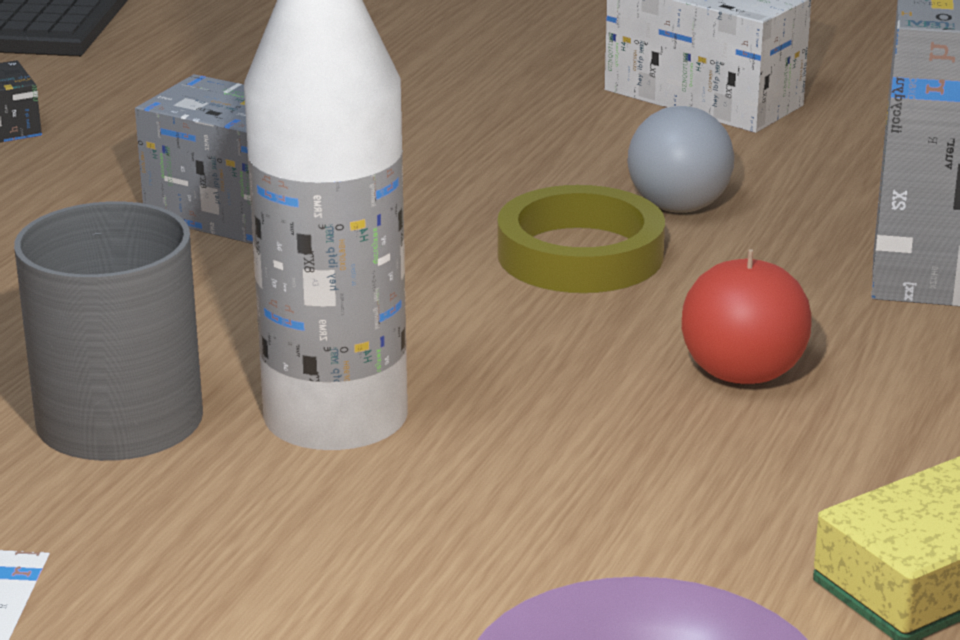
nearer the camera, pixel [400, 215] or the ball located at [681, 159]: pixel [400, 215]
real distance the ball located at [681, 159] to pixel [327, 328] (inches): 13.0
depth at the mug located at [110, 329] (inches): 40.4
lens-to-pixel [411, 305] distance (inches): 47.6
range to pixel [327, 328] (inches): 40.8
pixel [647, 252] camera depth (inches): 48.4
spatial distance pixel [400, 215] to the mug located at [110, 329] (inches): 6.0
